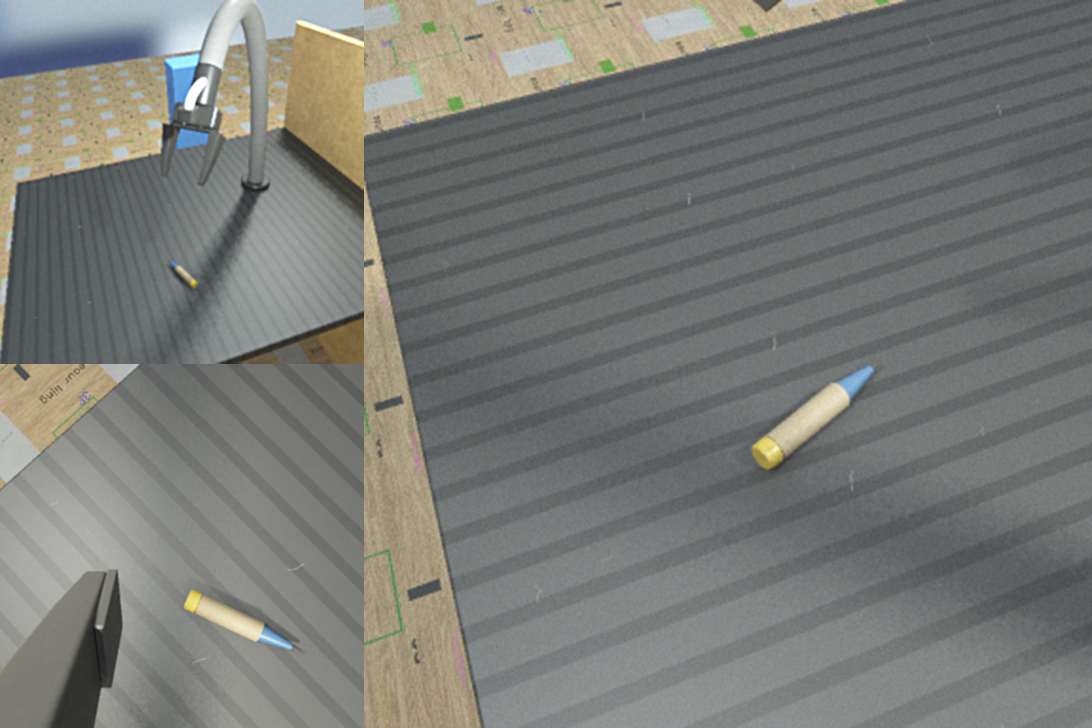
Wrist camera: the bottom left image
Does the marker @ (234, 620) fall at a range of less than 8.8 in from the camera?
no
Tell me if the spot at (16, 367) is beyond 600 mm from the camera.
yes
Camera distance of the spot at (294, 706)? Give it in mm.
402 mm
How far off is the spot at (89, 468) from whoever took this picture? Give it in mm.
430 mm
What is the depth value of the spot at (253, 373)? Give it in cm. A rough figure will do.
44 cm
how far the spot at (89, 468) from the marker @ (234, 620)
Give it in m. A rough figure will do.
0.18 m
